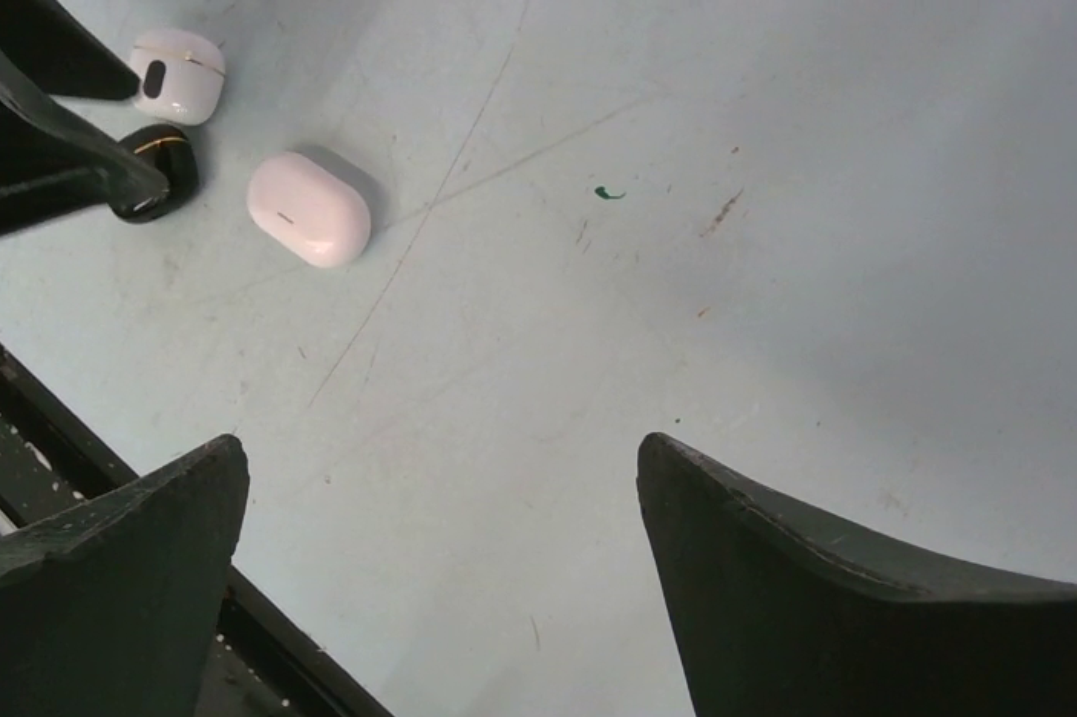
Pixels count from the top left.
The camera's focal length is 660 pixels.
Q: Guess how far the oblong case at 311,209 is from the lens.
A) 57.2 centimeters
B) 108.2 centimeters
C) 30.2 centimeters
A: C
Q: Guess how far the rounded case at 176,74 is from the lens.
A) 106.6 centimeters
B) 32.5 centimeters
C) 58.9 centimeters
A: B
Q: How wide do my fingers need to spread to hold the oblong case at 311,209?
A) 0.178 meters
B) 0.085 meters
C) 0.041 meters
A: C
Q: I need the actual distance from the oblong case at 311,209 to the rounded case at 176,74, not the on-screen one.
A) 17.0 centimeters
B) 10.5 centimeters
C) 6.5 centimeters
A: B
